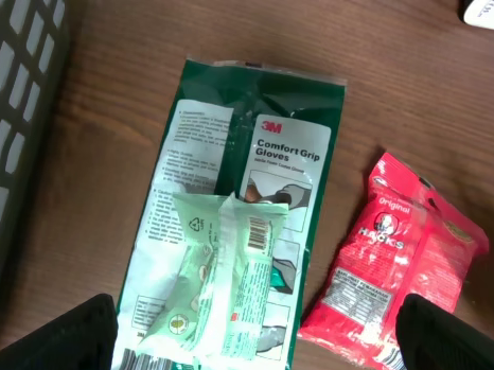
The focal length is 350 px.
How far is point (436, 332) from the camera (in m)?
0.076
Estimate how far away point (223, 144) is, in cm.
27.2
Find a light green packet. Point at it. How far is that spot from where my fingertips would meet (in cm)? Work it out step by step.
Where the fingertips would meet: pixel (250, 313), depth ≈ 9.5 cm
Light green packet: pixel (216, 300), depth ≈ 21.8 cm
Forward = object depth - fingertip depth = 21.8 - 9.5 = 12.3 cm
Right of the fingertips ≈ -2.3 cm
Down from the fingertips ≈ 3.5 cm
Total distance = √(forward² + right² + down²) = √(12.3² + (-2.3)² + 3.5²) = 13.0 cm
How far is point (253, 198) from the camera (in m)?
0.263
